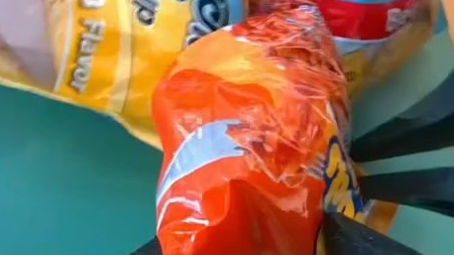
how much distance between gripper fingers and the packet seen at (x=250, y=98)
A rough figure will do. 46 mm
